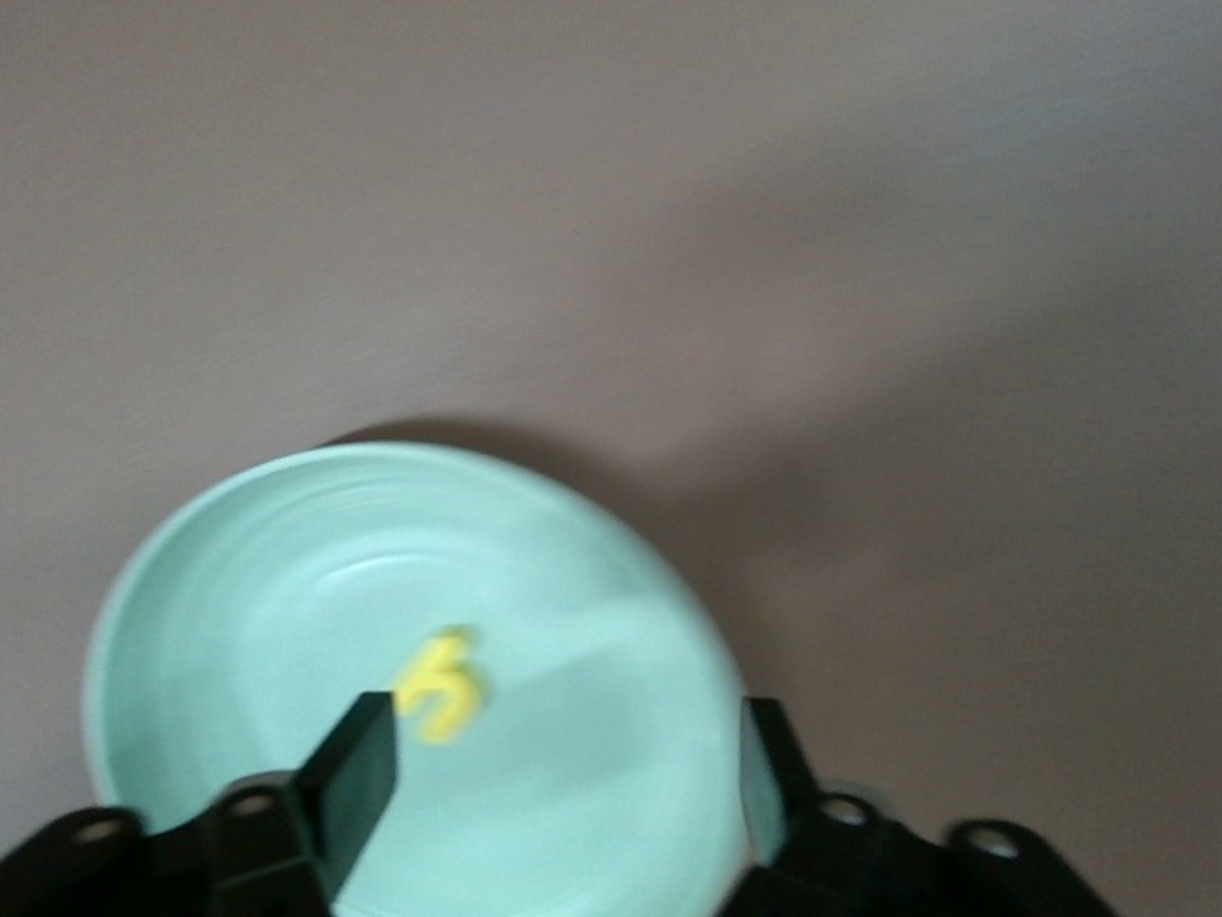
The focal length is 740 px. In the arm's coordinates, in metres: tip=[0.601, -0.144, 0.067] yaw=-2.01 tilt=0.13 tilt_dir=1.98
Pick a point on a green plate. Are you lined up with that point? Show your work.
Green plate: pixel (558, 673)
Spot straight below the gripper: (600, 631)
Offset right in the picture ~ -0.015 m
Offset up in the picture ~ -0.016 m
Picture right, in the arm's axes = (cos(yaw), sin(yaw)) = (cos(-2.01), sin(-2.01)) = (-0.425, -0.905)
Picture up, in the arm's axes = (-sin(yaw), cos(yaw)) = (0.905, -0.425)
Move = offset right * picture right + offset up * picture up = -0.015 * (-0.425, -0.905) + (-0.016) * (0.905, -0.425) = (-0.008, 0.020) m
Goal = tip + move = (0.601, -0.144) + (-0.008, 0.020) = (0.593, -0.124) m
Length of the move = sqrt((-0.008)**2 + 0.020**2) = 0.022 m
Lined up (within 0.02 m)? 0.022 >= 0.02, so no
